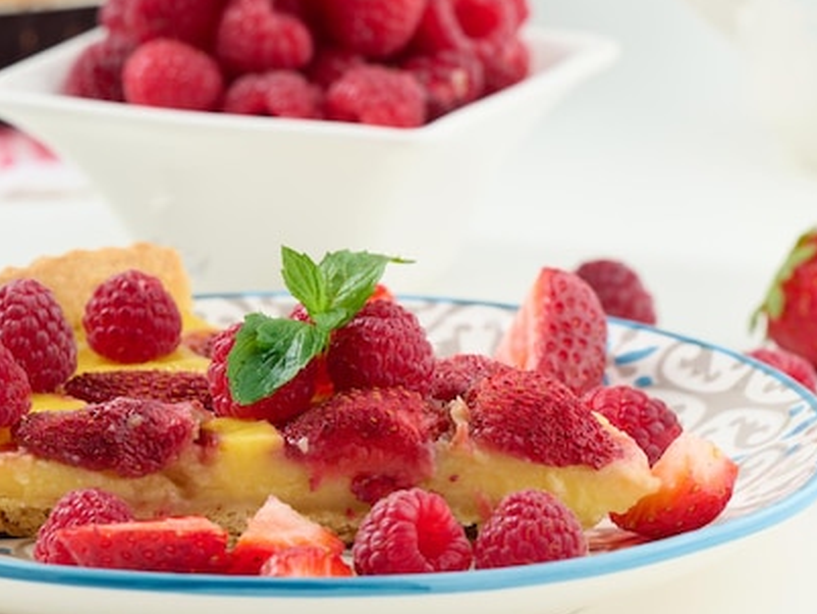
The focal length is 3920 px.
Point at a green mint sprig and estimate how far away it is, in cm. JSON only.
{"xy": [302, 337], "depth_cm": 69.5}
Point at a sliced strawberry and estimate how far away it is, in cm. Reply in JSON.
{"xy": [147, 545], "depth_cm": 65.7}
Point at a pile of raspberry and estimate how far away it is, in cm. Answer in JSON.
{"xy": [304, 19], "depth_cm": 86.8}
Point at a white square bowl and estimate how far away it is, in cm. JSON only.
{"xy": [284, 164], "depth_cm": 83.7}
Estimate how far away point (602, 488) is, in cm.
69.3
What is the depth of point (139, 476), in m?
0.70
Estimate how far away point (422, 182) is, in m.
0.84
